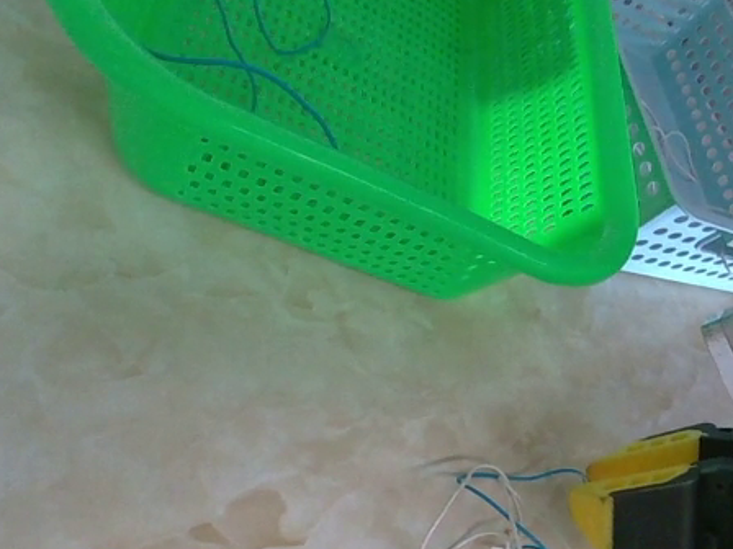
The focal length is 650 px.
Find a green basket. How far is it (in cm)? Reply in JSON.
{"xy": [403, 203], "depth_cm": 23.3}
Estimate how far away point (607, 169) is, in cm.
32.6
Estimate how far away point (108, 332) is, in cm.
25.4
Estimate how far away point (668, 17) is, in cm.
59.0
